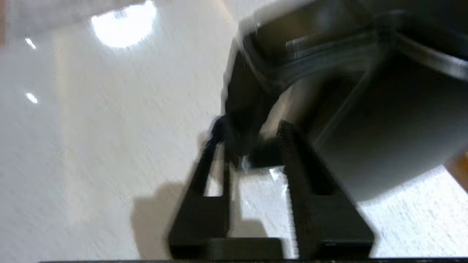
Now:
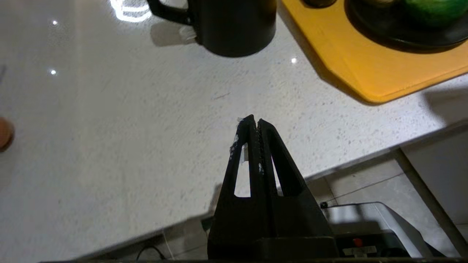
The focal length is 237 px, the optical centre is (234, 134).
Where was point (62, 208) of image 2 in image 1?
out of view
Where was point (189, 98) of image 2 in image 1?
out of view
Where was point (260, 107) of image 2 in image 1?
out of view
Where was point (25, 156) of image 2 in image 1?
out of view
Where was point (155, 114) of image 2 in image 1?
out of view
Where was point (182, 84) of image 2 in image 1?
out of view
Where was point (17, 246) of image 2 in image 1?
out of view
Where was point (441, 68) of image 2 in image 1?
out of view
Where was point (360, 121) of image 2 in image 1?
out of view
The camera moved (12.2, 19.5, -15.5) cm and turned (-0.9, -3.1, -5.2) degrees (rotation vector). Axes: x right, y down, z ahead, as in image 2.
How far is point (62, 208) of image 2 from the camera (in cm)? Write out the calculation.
Match in image 1: out of view, so can't triangulate
Depth ≈ 29.4 cm
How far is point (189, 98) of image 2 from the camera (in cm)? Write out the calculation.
Match in image 1: out of view, so can't triangulate
Depth ≈ 34.9 cm
